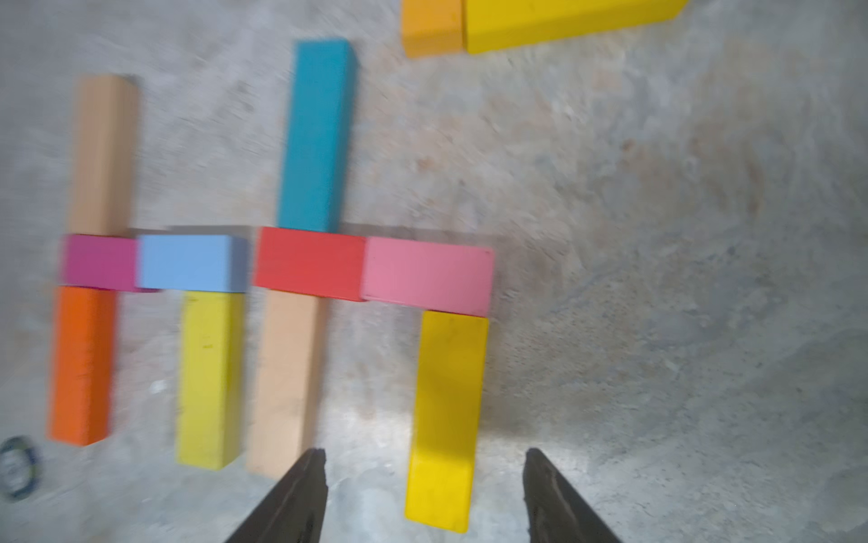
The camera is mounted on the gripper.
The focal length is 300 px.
camera to the plain wood block located at 294,321 distance pls
(Unit: inches) Reply in plain English. Approximately 6.1 inches.
camera to the pink block located at 429,276 distance pls
(Unit: inches) Reply in plain English. Approximately 5.5 inches.
camera to the long yellow block located at 504,23 distance pls
(Unit: inches) Reply in plain English. Approximately 5.4 inches.
From the wrist camera, does the long yellow block located at 504,23 show up left or right of the gripper? Reply in plain English. Right, no doubt.
How far should the hand move laterally to line up with the pink block located at 429,276, in inches? Reply in plain English. For the pink block located at 429,276: 0.1 inches to the right.
Is the plain wood block located at 294,321 located on the left relative to the gripper in this image? yes
